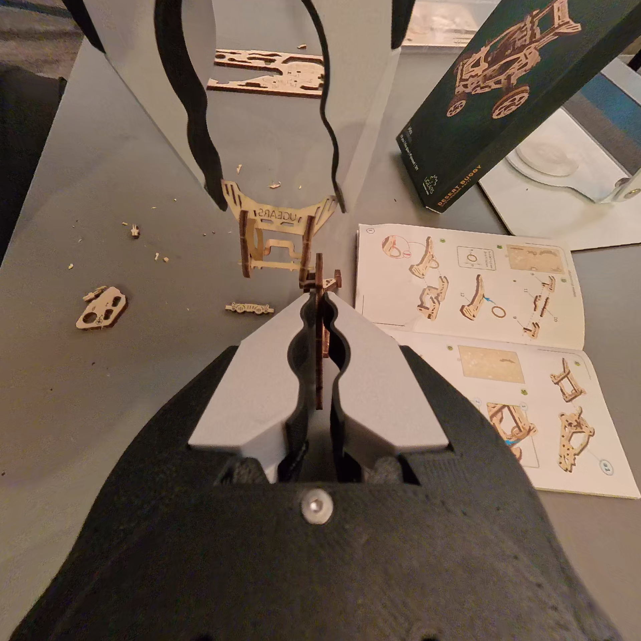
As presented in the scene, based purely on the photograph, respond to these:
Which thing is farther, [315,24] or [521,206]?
[521,206]

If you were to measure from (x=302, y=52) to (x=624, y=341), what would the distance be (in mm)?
467

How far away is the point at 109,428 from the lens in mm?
148

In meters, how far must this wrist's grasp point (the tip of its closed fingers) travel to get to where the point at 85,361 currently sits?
0.148

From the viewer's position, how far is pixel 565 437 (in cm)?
16.1

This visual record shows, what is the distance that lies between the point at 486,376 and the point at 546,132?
31.2 cm

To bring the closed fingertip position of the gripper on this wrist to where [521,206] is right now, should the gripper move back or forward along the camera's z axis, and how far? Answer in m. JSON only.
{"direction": "forward", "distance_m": 0.096}

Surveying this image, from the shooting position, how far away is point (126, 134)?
0.838 ft

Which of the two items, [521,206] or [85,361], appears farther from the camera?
[521,206]

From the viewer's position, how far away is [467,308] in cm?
19.2

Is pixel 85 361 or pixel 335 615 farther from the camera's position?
pixel 85 361

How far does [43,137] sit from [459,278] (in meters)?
0.389

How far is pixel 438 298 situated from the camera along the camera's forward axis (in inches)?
7.60

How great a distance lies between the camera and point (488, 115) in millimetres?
188

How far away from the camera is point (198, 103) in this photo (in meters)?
0.101

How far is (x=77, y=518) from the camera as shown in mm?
130

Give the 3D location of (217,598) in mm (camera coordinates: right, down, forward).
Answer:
(-15, 41, 39)

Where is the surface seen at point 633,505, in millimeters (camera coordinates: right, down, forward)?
(176, 104, 151)

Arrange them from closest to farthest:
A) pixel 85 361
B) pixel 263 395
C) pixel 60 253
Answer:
pixel 263 395, pixel 85 361, pixel 60 253

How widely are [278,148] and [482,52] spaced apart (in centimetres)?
17.5

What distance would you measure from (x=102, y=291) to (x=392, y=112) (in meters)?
0.340

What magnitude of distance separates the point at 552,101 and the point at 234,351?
23.6 cm

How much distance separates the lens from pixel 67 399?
15.3 cm

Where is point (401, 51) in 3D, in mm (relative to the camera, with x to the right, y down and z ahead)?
(113, -372, 372)

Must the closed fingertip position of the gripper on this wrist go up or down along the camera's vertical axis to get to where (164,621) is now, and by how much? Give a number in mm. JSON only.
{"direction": "down", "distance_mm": 57}

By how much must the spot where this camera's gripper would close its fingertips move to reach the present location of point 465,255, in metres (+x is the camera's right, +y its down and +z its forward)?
(0.110, -0.034, 0.053)

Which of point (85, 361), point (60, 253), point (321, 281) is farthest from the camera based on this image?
point (60, 253)
